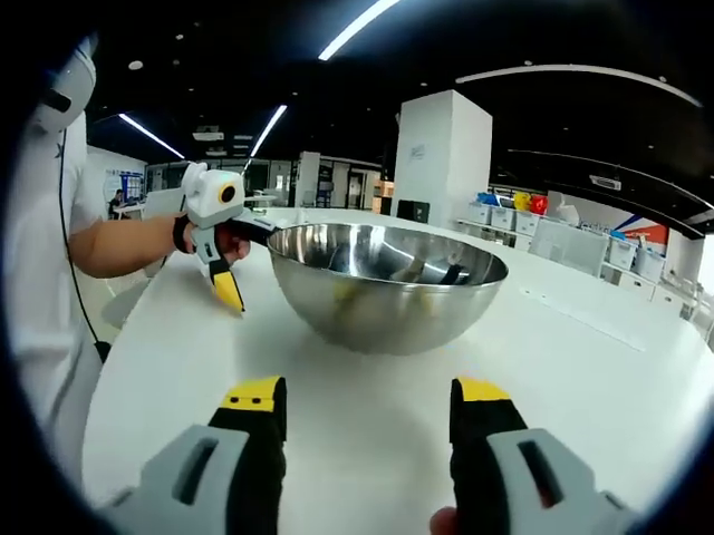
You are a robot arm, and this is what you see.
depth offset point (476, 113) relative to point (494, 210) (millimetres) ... 337
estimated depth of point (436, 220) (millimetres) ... 2714
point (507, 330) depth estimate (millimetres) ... 242
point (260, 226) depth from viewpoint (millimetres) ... 286
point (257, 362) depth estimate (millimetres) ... 159
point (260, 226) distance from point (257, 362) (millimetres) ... 189
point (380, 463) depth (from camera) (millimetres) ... 94
